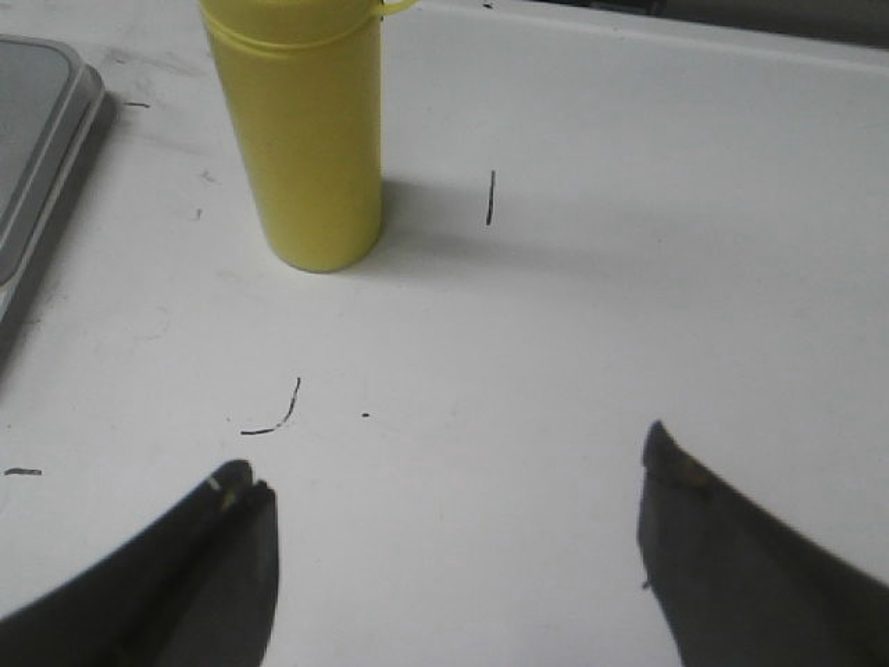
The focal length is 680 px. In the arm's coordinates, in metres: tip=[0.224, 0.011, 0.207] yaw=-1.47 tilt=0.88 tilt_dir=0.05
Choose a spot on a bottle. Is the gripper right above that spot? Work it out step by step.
Bottle: pixel (297, 61)
Where the gripper would land: (432, 629)
Gap right in the image ≈ -0.048 m
Gap up in the image ≈ 0.162 m
Image right, in the arm's axes = (cos(yaw), sin(yaw)) = (cos(-1.47), sin(-1.47)) = (0.101, -0.995)
Image up, in the arm's axes = (-sin(yaw), cos(yaw)) = (0.995, 0.101)
Move = gap right * image right + gap up * image up = -0.048 * (0.101, -0.995) + 0.162 * (0.995, 0.101) = (0.156, 0.064) m
New position = tip + move = (0.224, 0.011) + (0.156, 0.064) = (0.380, 0.075) m
Distance to move = sqrt(0.156^2 + 0.064^2) = 0.169 m
Lined up (within 0.02 m)? 0.169 >= 0.02, so no
